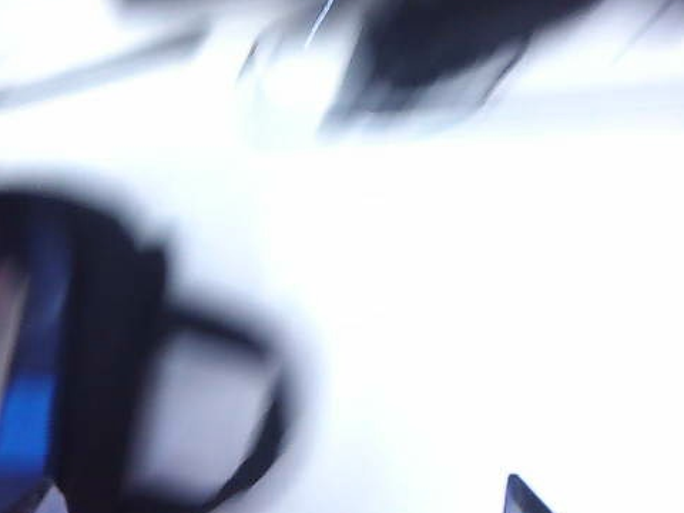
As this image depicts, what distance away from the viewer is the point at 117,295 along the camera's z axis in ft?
1.155

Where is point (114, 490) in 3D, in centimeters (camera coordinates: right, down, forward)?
(-10.0, 10.3, 29.0)

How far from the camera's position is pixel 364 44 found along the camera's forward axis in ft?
1.473

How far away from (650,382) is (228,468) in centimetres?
18.7

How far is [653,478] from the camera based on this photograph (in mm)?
259

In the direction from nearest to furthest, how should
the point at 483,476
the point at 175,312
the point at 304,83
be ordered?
the point at 483,476
the point at 175,312
the point at 304,83

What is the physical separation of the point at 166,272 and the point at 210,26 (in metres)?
0.267

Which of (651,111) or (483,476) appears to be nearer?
(483,476)

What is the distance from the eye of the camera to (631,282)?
0.309m

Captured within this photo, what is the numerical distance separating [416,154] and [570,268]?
0.121 metres

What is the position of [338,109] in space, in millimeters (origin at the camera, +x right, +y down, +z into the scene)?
(-2, -101, 438)

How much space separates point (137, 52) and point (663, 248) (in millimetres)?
443

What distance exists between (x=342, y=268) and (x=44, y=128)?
1.026 feet

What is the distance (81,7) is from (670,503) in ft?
1.820

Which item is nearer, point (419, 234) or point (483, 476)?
point (483, 476)

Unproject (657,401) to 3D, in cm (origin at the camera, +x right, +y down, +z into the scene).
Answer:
(13.3, 6.1, 27.5)

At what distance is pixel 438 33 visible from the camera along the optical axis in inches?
16.82

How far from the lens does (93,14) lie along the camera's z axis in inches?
21.96

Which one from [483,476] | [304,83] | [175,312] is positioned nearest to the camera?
[483,476]

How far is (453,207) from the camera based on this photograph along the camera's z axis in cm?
36.5

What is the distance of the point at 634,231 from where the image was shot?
0.325 meters

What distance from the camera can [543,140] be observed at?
375 mm
